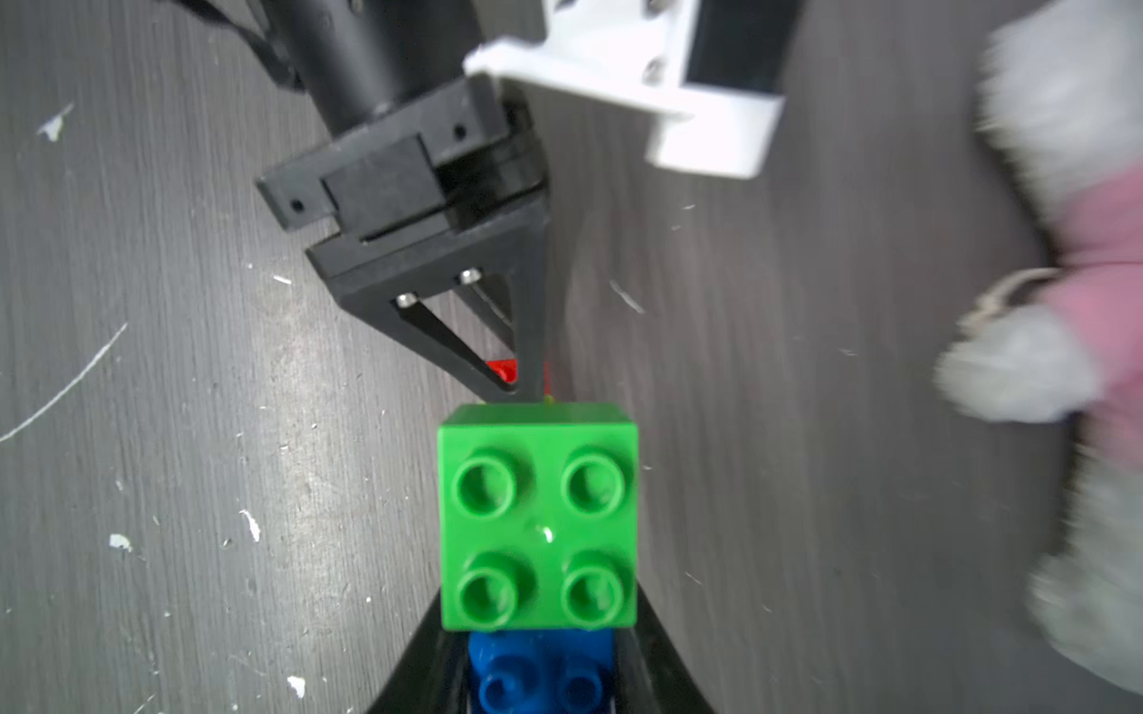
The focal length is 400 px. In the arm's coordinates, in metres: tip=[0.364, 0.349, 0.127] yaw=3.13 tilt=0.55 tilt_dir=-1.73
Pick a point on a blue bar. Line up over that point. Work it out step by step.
Blue bar: at (539, 673)
Where the gripper would land: (556, 588)
Error right in the image ≈ -0.005 m
Error up in the image ≈ -0.008 m
Image right, in the arm's axes = (cos(yaw), sin(yaw)) = (cos(3.13), sin(3.13)) = (-1.000, 0.012)
Image up, in the arm's axes = (-sin(yaw), cos(yaw)) = (-0.012, -1.000)
Move = error right · image right + error up · image up = -0.005 · (-1.000, 0.012) + (-0.008) · (-0.012, -1.000) = (0.005, 0.008) m
Goal = tip + move = (0.364, 0.349) + (0.005, 0.008) = (0.369, 0.357) m
Distance to move = √(0.005² + 0.008²) = 0.009 m
Lined up to begin with (within 0.02 m)? 0.009 < 0.02, so yes
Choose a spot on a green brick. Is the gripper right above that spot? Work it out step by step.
Green brick: at (536, 516)
Where the gripper would land: (556, 588)
Error right in the image ≈ -0.006 m
Error up in the image ≈ 0.024 m
Image right, in the arm's axes = (cos(yaw), sin(yaw)) = (cos(3.13), sin(3.13)) = (-1.000, 0.012)
Image up, in the arm's axes = (-sin(yaw), cos(yaw)) = (-0.012, -1.000)
Move = error right · image right + error up · image up = -0.006 · (-1.000, 0.012) + 0.024 · (-0.012, -1.000) = (0.006, -0.024) m
Goal = tip + move = (0.364, 0.349) + (0.006, -0.024) = (0.370, 0.325) m
Distance to move = √(0.006² + (-0.024)²) = 0.025 m
Lined up (within 0.02 m)? 0.025 ≥ 0.02, so no
